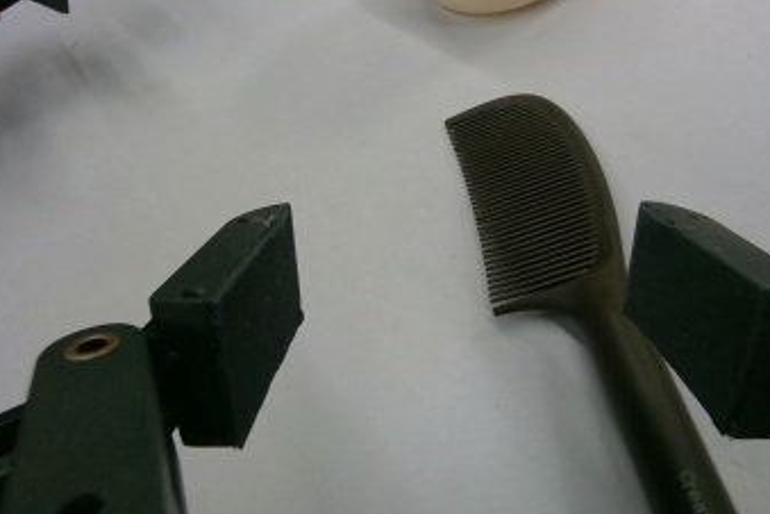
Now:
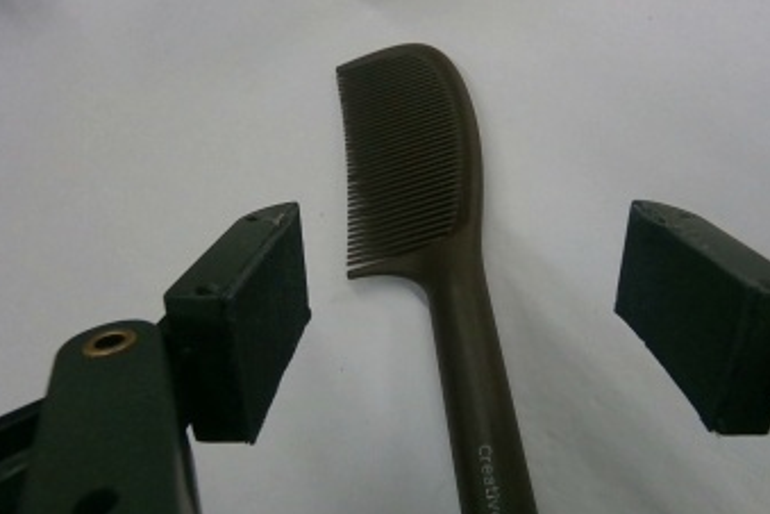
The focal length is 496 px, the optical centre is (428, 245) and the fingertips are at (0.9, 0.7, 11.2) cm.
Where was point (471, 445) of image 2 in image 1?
[671, 472]
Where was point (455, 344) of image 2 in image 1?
[626, 372]
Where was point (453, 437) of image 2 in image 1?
[641, 468]
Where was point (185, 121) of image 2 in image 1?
[299, 179]
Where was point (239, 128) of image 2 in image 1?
[356, 182]
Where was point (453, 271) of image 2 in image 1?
[606, 301]
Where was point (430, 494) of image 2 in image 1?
out of view
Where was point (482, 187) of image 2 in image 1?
[617, 223]
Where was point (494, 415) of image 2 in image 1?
[684, 443]
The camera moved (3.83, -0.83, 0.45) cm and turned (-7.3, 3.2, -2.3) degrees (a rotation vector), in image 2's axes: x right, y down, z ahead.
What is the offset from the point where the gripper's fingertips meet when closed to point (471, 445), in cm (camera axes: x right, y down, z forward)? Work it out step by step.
Match in image 1: (671, 472)
Lens distortion: small
Without the rotation = (671, 472) rotated by (7.3, -3.2, 2.3) degrees = (620, 403)
Parallax in x = 620 - 471 = 149 px
Pixels from centre = 620 - 428 = 192 px
Depth = (focal length · move right - pixels from centre · move ahead) / parallax = (496 · 3.83 - 192 · 0.45) / 149 = (1899.68 - 86.4) / 149 = 1813.28 / 149 = 12.2 cm
Right of the camera = (x - centre x) · depth / focal length = (471 - 428) · 12.2 / 496 = 1.1 cm
Down from the camera = (y - centre y) · depth / focal length = (445 - 245) · 12.2 / 496 = 4.9 cm
Offset = (right, down, depth) - fingertips = (1.1, 4.9, 12.2) - (0.9, 0.7, 11.2) = (0.2, 4.2, 1.0) cm
Would closing now pinch that exact spot? no
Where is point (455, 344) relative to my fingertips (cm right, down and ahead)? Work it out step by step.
Match in image 1: (626, 372)
Lens distortion: small
Without the rotation = (626, 372) rotated by (7.3, -3.2, 2.3) degrees = (586, 312)
Parallax in x = 586 - 455 = 131 px
Pixels from centre = 586 - 428 = 158 px
Depth = (focal length · move right - pixels from centre · move ahead) / parallax = (496 · 3.83 - 158 · 0.45) / 131 = (1899.68 - 71.1) / 131 = 1828.58 / 131 = 14.0 cm
Right of the camera = (x - centre x) · depth / focal length = (455 - 428) · 14.0 / 496 = 0.8 cm
Down from the camera = (y - centre y) · depth / focal length = (344 - 245) · 14.0 / 496 = 2.8 cm
Offset = (right, down, depth) - fingertips = (0.8, 2.8, 14.0) - (0.9, 0.7, 11.2) = (-0.1, 2.1, 2.8) cm
Would closing now pinch that exact spot? no
